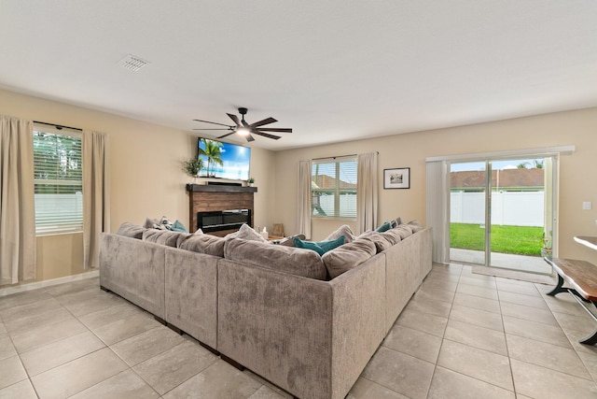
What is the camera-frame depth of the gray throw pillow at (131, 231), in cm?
318.9
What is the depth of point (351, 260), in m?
1.77
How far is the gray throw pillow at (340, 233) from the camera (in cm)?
260.5
